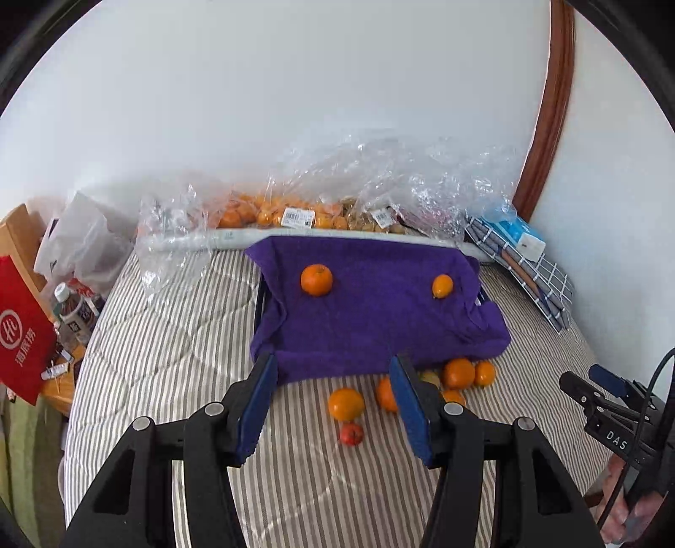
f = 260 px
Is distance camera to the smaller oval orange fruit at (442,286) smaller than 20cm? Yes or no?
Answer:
No
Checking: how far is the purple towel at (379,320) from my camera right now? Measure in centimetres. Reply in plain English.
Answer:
Looks like 33.1cm.
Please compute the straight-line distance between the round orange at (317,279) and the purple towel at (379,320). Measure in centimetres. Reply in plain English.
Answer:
Straight line: 9.6cm.
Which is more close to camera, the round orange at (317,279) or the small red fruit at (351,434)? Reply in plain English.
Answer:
The small red fruit is nearer.
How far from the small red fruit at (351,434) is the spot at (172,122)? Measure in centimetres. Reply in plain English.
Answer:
Close to 58.0cm.
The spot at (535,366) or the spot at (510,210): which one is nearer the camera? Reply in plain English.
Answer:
The nearer one is the spot at (535,366).
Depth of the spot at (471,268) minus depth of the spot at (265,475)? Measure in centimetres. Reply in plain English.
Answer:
It's 20.4cm deeper.
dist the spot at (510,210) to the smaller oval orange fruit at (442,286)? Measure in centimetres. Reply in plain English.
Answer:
~19.0cm
